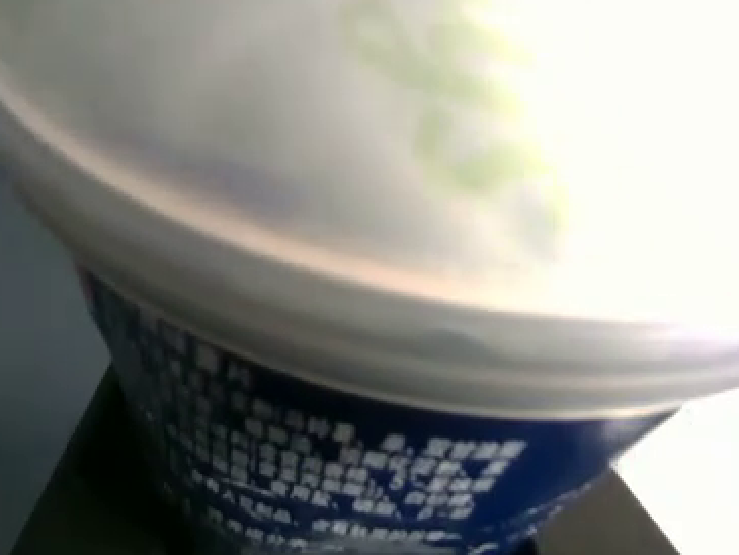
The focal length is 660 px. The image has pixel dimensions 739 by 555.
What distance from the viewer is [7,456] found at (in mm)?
222

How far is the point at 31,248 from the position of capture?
276mm

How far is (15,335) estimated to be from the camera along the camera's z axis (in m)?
0.251

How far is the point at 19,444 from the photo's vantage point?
22.5cm

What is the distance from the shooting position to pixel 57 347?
252 mm
